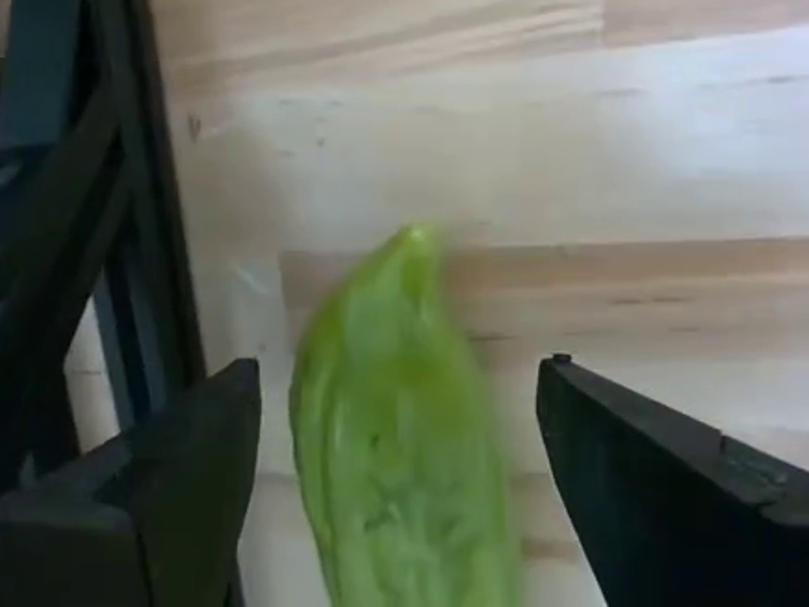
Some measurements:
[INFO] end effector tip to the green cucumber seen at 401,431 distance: 2.4 cm
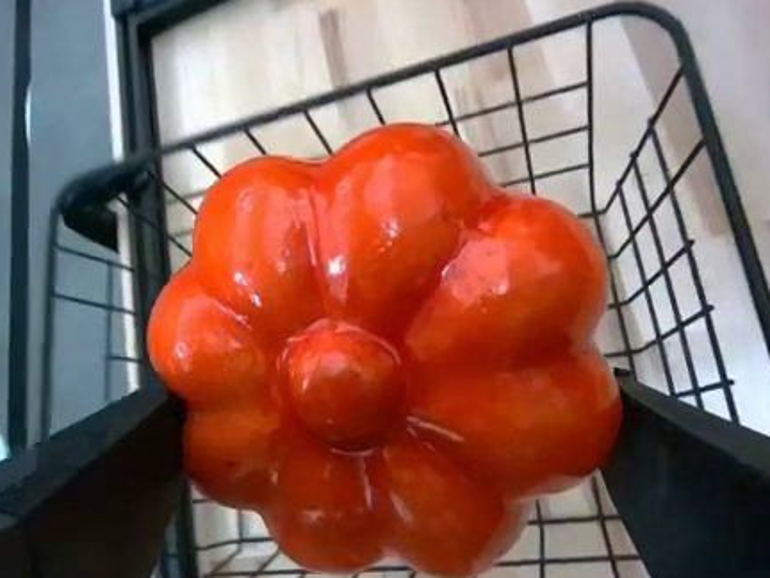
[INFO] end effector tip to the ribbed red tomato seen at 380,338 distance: 2.7 cm
